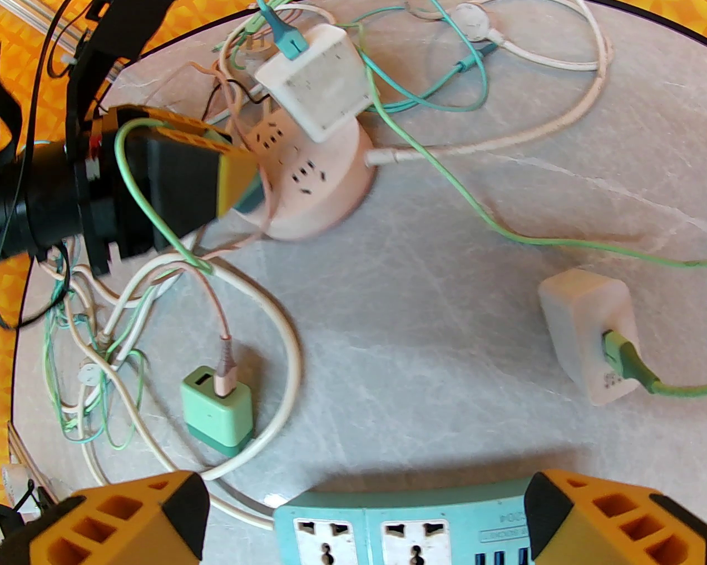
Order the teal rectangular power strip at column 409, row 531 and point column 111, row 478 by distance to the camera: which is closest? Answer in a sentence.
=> The teal rectangular power strip at column 409, row 531 is closest.
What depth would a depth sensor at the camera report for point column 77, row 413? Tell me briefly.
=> Close to 0.282 metres.
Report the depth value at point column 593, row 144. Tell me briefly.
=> Estimated at 0.191 metres.
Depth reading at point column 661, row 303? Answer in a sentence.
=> The camera is 0.155 metres from point column 661, row 303.
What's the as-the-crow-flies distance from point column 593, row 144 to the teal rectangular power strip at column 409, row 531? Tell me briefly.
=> ~0.252 metres
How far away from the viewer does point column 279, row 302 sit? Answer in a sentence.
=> The camera is 0.239 metres from point column 279, row 302.
